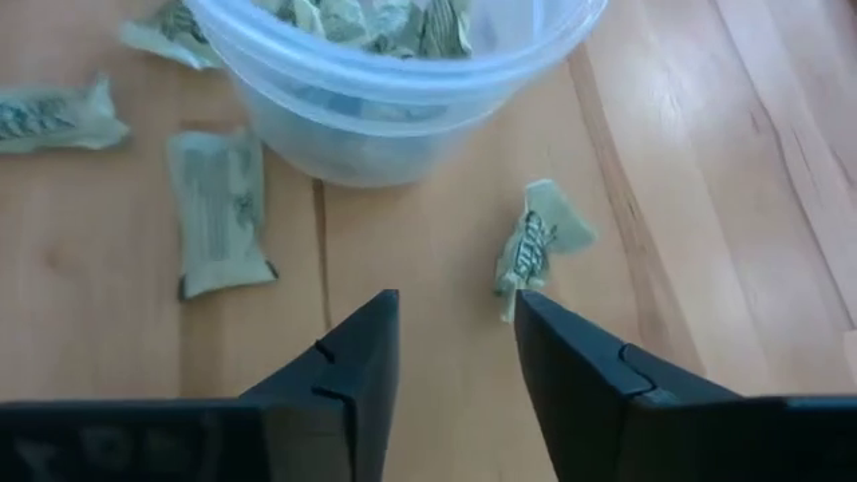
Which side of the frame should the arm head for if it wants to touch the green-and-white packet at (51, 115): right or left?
left
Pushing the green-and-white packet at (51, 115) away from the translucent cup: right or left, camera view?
left
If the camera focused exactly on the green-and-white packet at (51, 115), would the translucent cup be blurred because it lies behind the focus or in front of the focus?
in front of the focus
